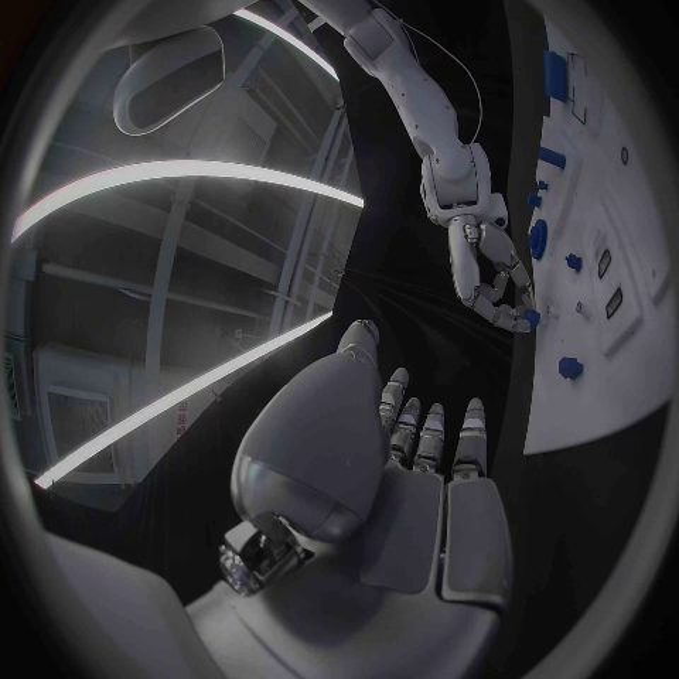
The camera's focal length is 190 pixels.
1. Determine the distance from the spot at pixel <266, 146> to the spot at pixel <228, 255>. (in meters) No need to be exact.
~1.32 m
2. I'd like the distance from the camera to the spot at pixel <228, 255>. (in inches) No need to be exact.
~72 in
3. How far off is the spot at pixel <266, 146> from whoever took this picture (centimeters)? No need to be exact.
~191 cm
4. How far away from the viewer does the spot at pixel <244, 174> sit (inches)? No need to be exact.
~43 in
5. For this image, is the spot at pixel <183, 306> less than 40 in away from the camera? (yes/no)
no
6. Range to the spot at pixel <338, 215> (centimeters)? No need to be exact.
~293 cm
